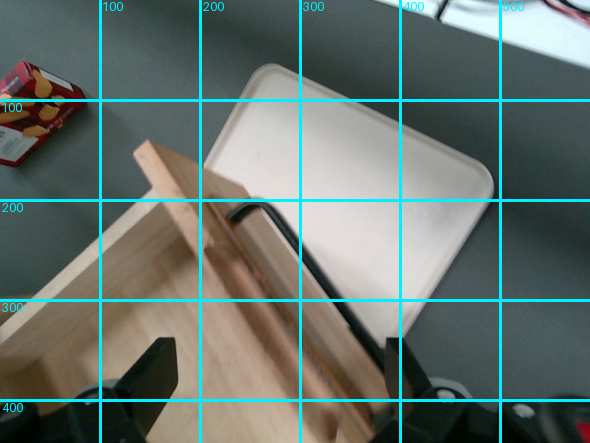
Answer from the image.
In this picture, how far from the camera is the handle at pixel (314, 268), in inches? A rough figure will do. approximately 9 in
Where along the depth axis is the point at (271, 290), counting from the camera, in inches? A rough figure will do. approximately 8 in
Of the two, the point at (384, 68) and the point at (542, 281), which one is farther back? the point at (384, 68)
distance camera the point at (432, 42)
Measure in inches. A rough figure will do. approximately 19 in
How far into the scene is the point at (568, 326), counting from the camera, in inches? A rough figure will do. approximately 16 in
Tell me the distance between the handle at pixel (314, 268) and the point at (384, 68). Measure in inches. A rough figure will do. approximately 15 in
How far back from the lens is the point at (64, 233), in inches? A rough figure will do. approximately 25 in
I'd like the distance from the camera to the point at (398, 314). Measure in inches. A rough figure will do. approximately 18 in
